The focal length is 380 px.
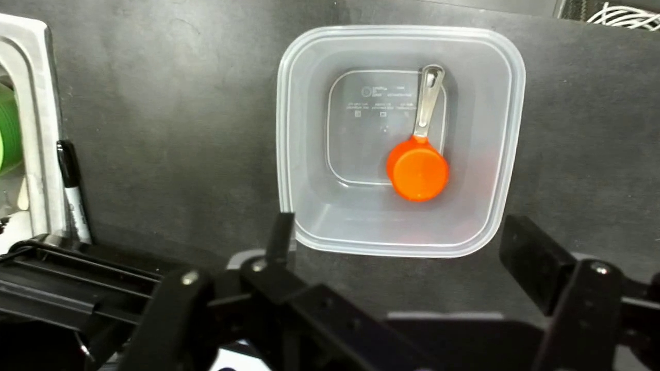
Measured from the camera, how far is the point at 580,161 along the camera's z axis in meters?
0.363

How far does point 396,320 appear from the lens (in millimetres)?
94

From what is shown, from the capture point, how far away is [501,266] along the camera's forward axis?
0.403m

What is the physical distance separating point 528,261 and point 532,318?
0.338 meters

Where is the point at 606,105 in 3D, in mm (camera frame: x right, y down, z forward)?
(252, -73, 346)

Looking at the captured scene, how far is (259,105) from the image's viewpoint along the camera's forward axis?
1.211ft

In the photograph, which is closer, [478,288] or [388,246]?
[388,246]

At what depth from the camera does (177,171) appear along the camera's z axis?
1.299 feet

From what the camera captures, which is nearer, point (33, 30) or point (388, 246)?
point (388, 246)

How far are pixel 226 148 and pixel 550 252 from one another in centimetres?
32.0

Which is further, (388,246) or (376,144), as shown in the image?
(376,144)

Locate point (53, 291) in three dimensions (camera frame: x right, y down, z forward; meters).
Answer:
(-0.234, 0.089, 0.320)

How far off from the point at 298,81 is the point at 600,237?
1.114ft

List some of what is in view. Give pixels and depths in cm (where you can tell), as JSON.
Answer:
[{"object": "tub", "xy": [309, 128]}, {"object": "orange cup", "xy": [418, 174], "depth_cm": 33.8}, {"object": "counter", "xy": [154, 128], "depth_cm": 38.4}]

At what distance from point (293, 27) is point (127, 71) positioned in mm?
169

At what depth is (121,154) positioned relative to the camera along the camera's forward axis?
15.53 inches

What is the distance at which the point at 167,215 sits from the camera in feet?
1.350

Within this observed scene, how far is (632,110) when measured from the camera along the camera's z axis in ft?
1.133
